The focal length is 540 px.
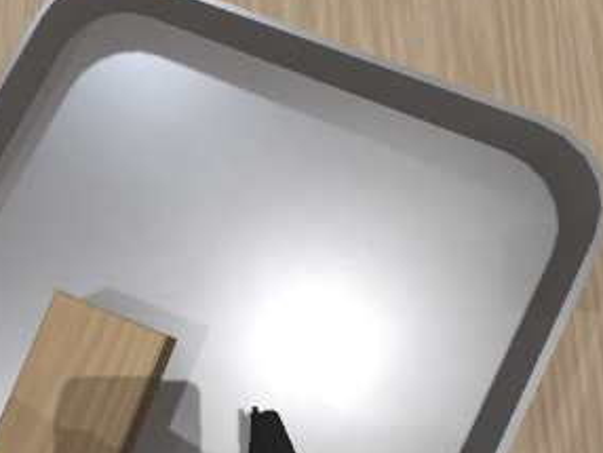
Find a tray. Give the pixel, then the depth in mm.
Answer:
[275, 289], 186 mm

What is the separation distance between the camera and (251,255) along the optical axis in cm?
18.9

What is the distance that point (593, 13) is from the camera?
0.23 metres

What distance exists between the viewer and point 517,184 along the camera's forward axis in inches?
8.05

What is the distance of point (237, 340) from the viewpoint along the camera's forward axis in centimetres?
18.0

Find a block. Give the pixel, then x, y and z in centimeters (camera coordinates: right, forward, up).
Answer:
[79, 405], at (-6.6, 14.5, -5.4)

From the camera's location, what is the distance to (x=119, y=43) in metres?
0.21

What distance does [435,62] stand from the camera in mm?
218

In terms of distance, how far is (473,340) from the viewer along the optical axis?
0.19 meters
